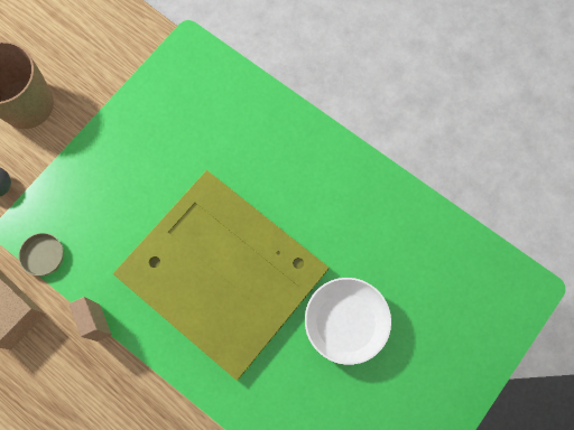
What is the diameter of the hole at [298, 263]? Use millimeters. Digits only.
15
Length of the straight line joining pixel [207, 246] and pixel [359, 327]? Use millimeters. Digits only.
226
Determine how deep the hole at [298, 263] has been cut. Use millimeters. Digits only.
6
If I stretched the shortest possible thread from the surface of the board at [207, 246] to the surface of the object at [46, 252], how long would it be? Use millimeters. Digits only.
72
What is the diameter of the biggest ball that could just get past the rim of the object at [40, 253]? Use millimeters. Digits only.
56
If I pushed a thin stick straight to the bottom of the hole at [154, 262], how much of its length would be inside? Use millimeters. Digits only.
10
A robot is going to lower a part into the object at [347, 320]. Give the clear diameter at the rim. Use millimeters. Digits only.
105
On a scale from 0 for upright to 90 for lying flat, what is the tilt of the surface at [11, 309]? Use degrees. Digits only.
90
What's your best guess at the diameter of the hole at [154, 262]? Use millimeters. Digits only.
15
